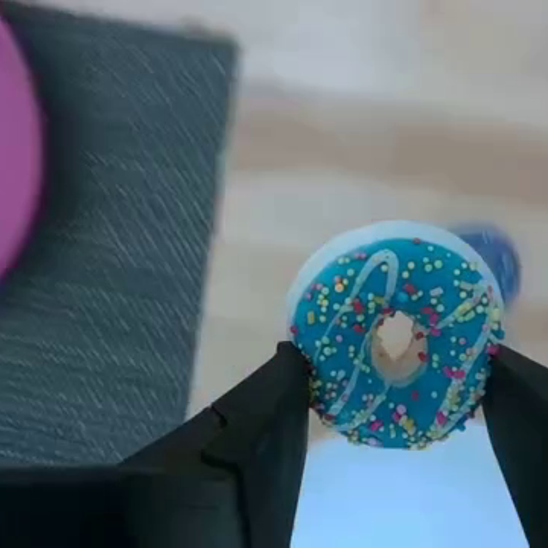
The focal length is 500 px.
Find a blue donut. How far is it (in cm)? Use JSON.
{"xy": [396, 267], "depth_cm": 9.7}
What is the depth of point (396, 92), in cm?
24.4
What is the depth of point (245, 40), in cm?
24.4
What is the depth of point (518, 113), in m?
0.242
